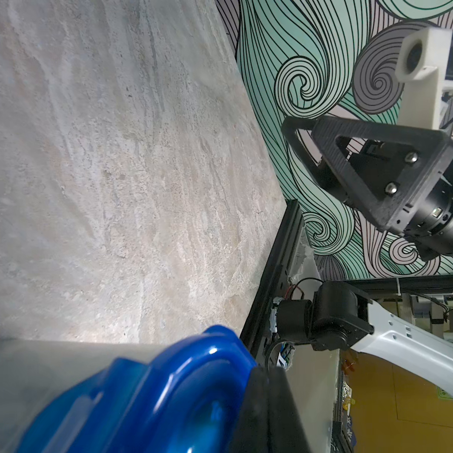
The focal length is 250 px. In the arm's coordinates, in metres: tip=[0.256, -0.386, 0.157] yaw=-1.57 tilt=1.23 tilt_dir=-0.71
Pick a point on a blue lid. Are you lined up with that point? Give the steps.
Blue lid: at (167, 404)
Spot straight below the gripper: (59, 355)
Offset right in the image ≈ -0.032 m, after correcting for the viewing angle (in raw pixels, the point is right of the landing spot)
Offset up in the image ≈ -0.004 m
Image right, in the arm's axes = (cos(yaw), sin(yaw)) = (cos(-1.57), sin(-1.57)) = (0.001, -1.000)
Image up, in the arm's axes = (-sin(yaw), cos(yaw)) = (1.000, 0.001)
Move = offset right × image right + offset up × image up = -0.032 × (0.001, -1.000) + (-0.004) × (1.000, 0.001) = (-0.004, 0.032) m
Target = tip + move = (0.256, -0.386) + (-0.004, 0.032) = (0.252, -0.354) m
Length of the move = √((-0.004)² + 0.032²) = 0.032 m
Lined up (within 0.02 m)? 0.032 ≥ 0.02, so no
